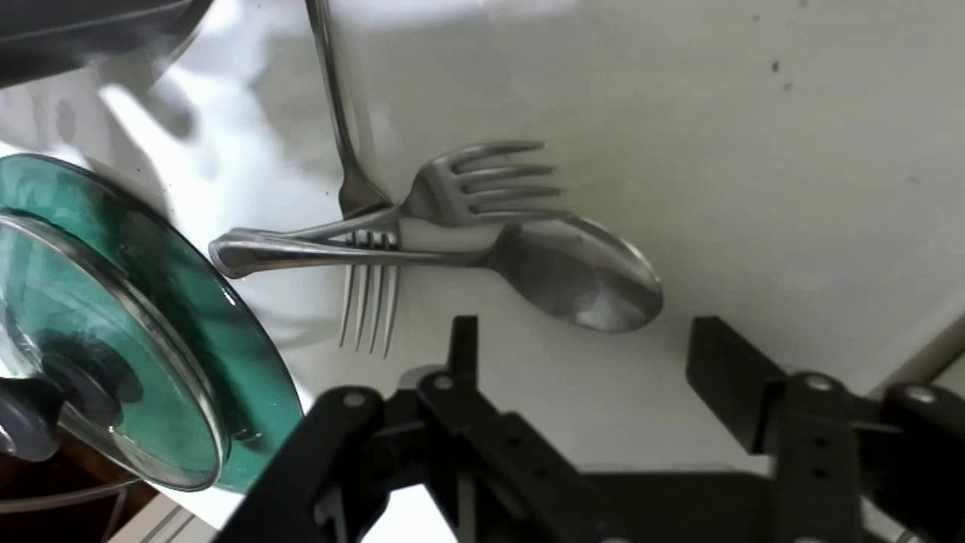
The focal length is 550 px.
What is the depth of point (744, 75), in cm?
12.7
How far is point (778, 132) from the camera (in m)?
0.131
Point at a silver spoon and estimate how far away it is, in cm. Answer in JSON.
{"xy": [581, 274], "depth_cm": 17.1}
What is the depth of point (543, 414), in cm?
21.5
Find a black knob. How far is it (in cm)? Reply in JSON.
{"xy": [32, 398], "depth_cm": 26.9}
